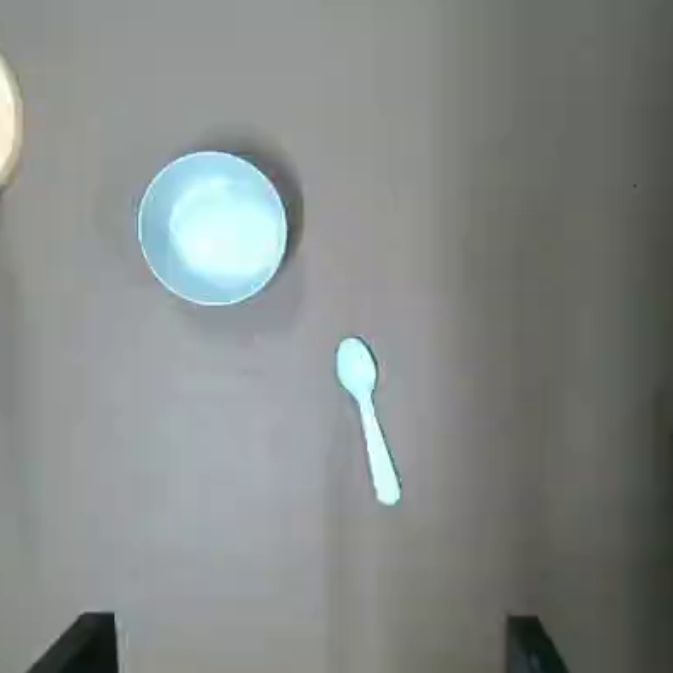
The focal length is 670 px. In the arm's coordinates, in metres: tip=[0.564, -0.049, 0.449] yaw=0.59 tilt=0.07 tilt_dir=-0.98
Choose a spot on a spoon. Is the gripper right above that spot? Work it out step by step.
Spoon: at (356, 368)
Where the gripper would land: (348, 369)
Offset right in the picture ≈ 0.006 m
Offset up in the picture ≈ 0.001 m
Picture right, in the arm's axes = (cos(yaw), sin(yaw)) = (cos(0.59), sin(0.59)) = (0.831, 0.556)
Picture up, in the arm's axes = (-sin(yaw), cos(yaw)) = (-0.556, 0.831)
Move = offset right × picture right + offset up × picture up = 0.006 × (0.831, 0.556) + 0.001 × (-0.556, 0.831) = (0.004, 0.004) m
Goal = tip + move = (0.564, -0.049) + (0.004, 0.004) = (0.568, -0.045) m
Length of the move = √(0.004² + 0.004²) = 0.006 m
Lined up (within 0.02 m)? 0.006 < 0.02, so yes
